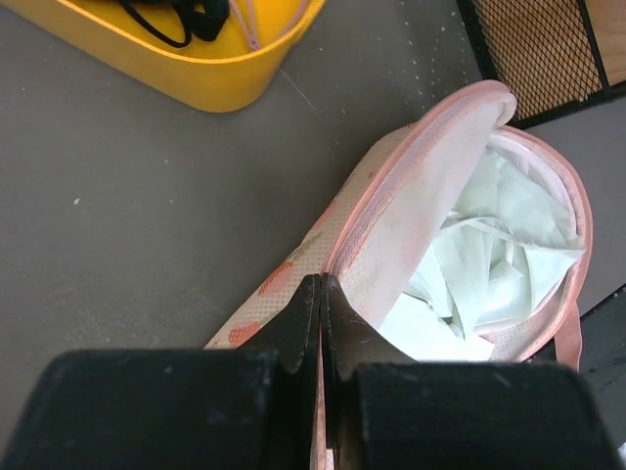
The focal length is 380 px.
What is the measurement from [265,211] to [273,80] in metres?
0.095

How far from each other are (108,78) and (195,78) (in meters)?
0.117

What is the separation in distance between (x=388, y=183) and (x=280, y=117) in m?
0.157

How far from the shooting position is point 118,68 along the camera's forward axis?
9.35 inches

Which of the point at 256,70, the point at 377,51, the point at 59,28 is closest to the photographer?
the point at 256,70

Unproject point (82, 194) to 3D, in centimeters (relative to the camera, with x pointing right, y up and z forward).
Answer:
(-15.7, 2.8, 25.3)

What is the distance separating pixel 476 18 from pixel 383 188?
23.5cm

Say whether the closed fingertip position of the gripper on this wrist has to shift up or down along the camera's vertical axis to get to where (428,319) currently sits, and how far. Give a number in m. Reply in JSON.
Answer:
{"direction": "down", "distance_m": 0.035}

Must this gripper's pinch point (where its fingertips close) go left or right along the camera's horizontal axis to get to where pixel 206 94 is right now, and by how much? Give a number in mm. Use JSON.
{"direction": "left", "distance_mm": 62}

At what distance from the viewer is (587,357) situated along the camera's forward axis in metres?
0.329

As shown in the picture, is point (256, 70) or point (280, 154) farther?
point (280, 154)

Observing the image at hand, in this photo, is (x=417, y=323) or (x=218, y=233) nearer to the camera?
(x=417, y=323)

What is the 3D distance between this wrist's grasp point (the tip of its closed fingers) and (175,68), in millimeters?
115

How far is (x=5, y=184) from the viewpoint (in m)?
0.244

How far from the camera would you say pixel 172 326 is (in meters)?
0.266

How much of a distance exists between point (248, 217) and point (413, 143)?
0.154 metres

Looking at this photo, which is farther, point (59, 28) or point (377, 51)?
point (377, 51)

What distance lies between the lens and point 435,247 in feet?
0.845

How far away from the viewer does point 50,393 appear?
32mm

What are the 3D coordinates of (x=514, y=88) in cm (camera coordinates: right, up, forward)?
(15.1, 11.3, 29.1)

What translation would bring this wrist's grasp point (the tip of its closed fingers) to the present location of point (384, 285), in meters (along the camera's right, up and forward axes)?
(0.029, -0.003, 0.023)

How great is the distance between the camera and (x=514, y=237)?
0.864 feet

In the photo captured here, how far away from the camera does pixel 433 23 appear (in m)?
0.300

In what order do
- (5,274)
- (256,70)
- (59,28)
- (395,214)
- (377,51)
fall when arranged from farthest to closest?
(377,51) → (5,274) → (59,28) → (256,70) → (395,214)

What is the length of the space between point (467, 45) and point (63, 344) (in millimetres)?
372

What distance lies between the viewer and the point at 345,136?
0.287 meters

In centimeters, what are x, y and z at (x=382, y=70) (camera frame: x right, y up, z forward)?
(5.0, 12.6, 29.2)
